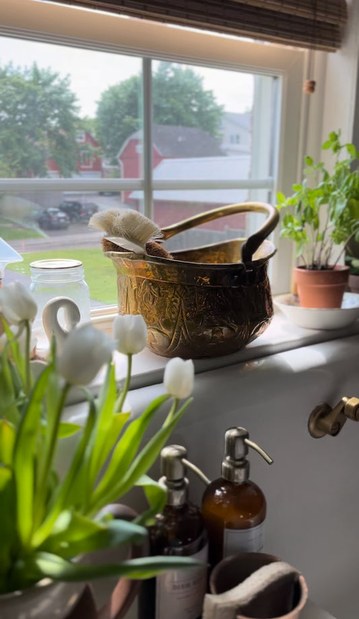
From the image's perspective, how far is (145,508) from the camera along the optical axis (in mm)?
612

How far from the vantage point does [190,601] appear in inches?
20.7

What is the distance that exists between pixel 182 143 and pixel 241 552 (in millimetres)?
701

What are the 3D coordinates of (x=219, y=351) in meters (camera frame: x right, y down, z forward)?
(0.06, 0.06, 0.75)

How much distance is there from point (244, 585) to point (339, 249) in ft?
2.64

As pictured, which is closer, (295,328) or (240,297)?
(240,297)

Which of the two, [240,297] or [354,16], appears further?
[354,16]

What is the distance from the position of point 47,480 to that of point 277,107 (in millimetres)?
927

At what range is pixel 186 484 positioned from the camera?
1.74 feet

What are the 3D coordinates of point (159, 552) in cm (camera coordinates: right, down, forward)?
(-2, 23, 52)

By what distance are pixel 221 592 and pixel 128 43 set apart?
30.5 inches

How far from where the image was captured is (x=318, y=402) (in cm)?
81

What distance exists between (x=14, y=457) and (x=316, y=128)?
3.23 feet

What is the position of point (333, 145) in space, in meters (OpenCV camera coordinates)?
(0.27, -0.29, 0.95)

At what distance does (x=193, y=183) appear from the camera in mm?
1018

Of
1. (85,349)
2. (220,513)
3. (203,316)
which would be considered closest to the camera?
(85,349)

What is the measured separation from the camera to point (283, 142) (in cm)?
112

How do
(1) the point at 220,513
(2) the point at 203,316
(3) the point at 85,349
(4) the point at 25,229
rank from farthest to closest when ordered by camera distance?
(4) the point at 25,229, (2) the point at 203,316, (1) the point at 220,513, (3) the point at 85,349

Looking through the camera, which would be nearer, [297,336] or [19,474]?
[19,474]

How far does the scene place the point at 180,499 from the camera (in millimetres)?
525

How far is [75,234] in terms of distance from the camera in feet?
2.96

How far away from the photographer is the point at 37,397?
0.40 metres

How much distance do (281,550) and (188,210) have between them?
601 mm
